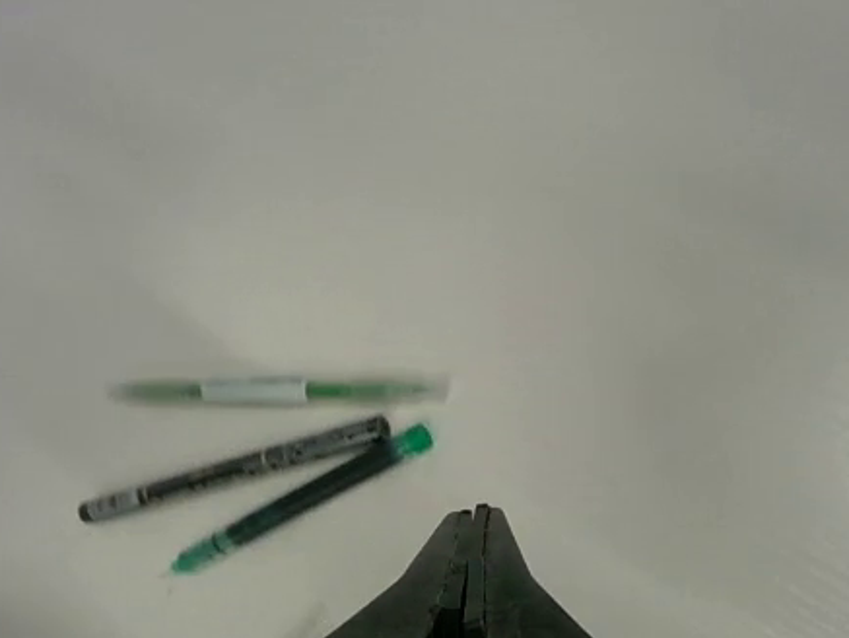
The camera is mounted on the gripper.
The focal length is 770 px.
Would pulling the green pen at pixel x=263, y=389 to the left bring it closer to the centre of the photo?
Answer:
No
After an up-down flip of the picture, where would the green pen at pixel x=263, y=389 sit relative to the green-cored pen at pixel x=414, y=440: left or right?
Answer:
Left
